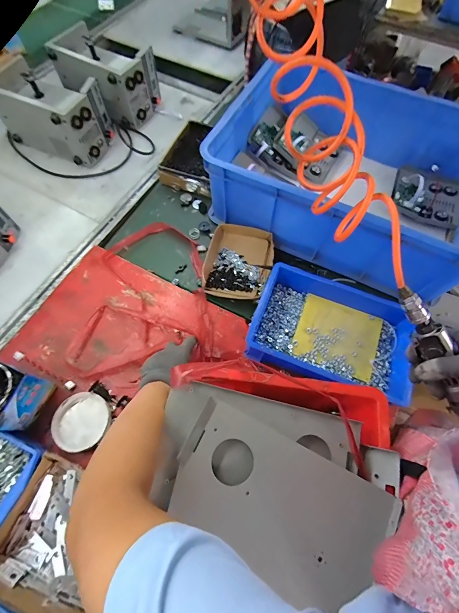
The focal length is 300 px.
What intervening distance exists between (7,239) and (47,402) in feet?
1.341

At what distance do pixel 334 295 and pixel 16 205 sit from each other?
84.9 centimetres

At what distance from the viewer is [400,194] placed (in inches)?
29.27

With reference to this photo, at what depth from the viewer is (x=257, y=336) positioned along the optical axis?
2.049ft

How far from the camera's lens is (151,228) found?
0.752 metres

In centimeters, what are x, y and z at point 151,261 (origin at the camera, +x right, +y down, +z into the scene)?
(-18.7, -10.7, 71.4)

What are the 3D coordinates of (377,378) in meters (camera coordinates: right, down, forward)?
(0.291, 0.141, 0.583)

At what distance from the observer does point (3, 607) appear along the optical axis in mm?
398

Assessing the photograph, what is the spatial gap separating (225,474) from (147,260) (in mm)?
508

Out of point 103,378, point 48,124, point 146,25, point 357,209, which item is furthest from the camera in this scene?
point 146,25

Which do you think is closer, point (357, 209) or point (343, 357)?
point (357, 209)

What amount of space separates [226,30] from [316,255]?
36.68 inches

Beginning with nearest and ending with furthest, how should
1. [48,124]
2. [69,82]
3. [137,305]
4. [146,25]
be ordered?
[137,305] → [48,124] → [69,82] → [146,25]

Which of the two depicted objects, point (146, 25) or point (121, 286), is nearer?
point (121, 286)

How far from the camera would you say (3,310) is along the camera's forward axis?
0.663 meters

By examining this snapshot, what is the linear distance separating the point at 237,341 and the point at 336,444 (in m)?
0.278

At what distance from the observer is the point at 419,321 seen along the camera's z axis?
0.363 metres

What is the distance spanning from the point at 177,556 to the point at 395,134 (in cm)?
93.2

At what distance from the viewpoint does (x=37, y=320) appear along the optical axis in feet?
2.131

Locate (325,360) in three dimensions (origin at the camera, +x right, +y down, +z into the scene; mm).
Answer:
(192, 109, 595)

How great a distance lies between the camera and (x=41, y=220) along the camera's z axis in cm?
77.7

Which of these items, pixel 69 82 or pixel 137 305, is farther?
pixel 69 82

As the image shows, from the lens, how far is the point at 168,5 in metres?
1.136
